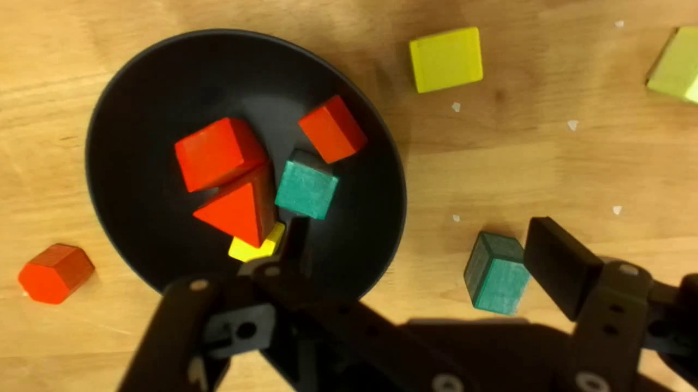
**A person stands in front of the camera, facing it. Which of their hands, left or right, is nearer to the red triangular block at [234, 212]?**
Right.

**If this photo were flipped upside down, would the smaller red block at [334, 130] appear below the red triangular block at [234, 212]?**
Yes.

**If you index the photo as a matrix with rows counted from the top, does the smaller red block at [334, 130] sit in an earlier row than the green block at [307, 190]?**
Yes.

